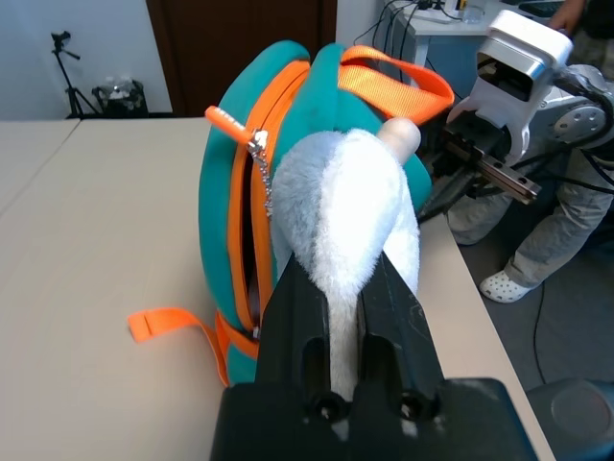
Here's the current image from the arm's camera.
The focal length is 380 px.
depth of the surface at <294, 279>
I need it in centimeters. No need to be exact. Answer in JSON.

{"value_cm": 10}

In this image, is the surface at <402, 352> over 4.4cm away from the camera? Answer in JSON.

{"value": true}

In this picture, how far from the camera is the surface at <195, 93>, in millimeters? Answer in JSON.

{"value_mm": 2288}

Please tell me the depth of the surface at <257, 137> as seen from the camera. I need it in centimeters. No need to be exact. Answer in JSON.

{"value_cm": 20}

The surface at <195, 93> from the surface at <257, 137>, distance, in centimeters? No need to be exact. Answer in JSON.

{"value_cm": 232}

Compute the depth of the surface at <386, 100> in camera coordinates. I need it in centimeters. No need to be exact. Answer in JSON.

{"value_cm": 24}

